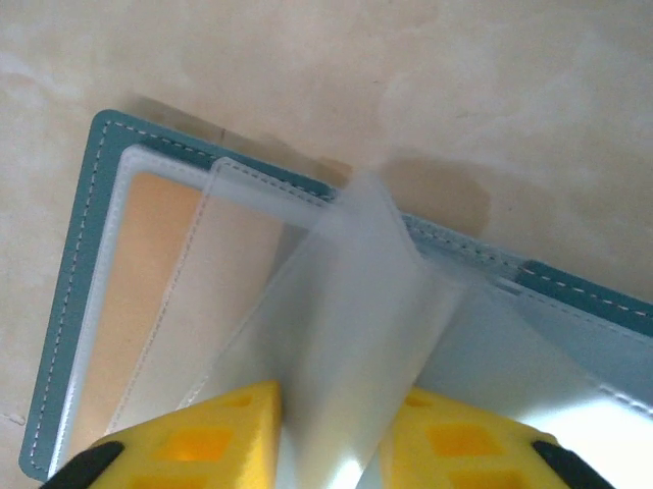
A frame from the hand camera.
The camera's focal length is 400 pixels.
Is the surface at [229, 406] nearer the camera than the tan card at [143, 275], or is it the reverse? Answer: the surface at [229, 406]
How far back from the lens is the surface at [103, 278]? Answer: ~10.6 cm
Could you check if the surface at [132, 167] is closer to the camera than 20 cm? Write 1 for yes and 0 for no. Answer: 1
